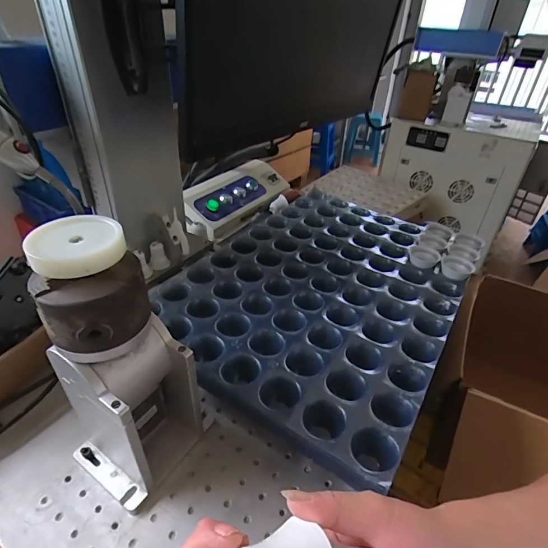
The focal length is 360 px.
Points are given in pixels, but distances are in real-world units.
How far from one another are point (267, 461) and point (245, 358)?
0.114 meters

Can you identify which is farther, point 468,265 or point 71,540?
point 468,265

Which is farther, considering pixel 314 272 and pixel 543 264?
pixel 543 264

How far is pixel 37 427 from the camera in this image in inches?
16.26

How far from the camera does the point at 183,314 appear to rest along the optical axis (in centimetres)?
48.0

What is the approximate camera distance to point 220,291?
0.542m

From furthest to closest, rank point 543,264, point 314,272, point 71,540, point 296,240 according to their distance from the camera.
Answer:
point 543,264, point 296,240, point 314,272, point 71,540

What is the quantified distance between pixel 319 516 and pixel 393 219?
0.646m

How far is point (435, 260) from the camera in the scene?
2.030 feet

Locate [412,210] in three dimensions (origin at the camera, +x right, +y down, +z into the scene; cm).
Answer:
(70.0, -32.1, 181.9)

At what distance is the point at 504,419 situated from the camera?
595mm

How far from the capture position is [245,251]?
2.038 feet

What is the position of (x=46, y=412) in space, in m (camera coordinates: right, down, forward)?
(-0.266, 0.162, 0.421)

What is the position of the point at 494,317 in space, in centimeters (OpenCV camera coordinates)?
(54.3, 10.8, 88.8)

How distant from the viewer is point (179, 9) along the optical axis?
375 mm

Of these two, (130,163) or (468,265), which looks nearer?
(130,163)

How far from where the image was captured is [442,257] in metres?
0.616

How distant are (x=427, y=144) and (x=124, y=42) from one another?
174.9 centimetres

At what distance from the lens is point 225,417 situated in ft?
1.434

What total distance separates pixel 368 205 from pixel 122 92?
1.616m

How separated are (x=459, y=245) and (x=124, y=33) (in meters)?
0.617

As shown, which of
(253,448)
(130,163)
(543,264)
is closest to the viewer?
(253,448)

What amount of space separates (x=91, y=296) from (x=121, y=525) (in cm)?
23.8
